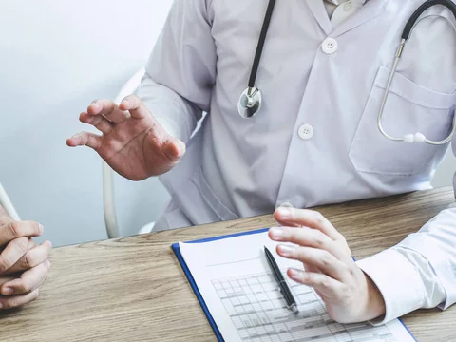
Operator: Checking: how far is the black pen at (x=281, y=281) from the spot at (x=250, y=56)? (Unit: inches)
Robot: I'd say 14.4 in.
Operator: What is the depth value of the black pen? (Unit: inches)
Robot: 46.3 in, roughly.
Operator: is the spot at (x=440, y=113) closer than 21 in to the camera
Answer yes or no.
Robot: no
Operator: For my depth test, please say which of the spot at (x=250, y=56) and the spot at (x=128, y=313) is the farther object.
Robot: The spot at (x=250, y=56) is the farther one.
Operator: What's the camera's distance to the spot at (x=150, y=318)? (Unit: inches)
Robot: The depth is 44.4 in.
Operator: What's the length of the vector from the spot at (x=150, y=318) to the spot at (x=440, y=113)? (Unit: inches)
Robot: My estimate is 20.3 in.
